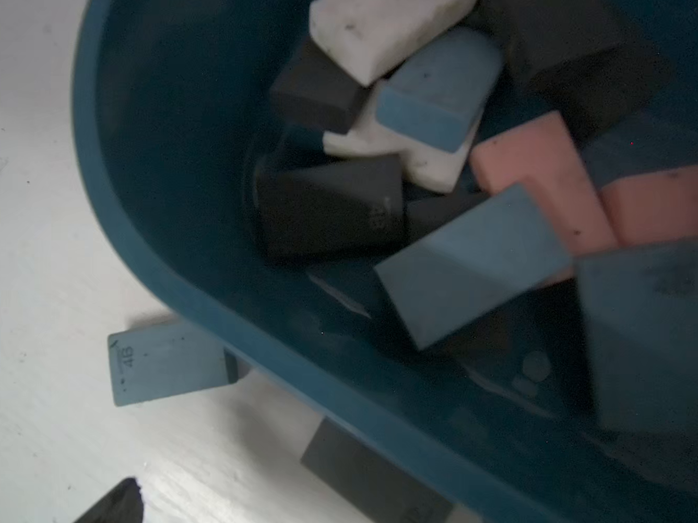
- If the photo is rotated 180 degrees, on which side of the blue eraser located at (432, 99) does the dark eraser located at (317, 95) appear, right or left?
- right
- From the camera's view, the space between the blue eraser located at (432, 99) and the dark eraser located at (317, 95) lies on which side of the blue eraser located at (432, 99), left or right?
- left
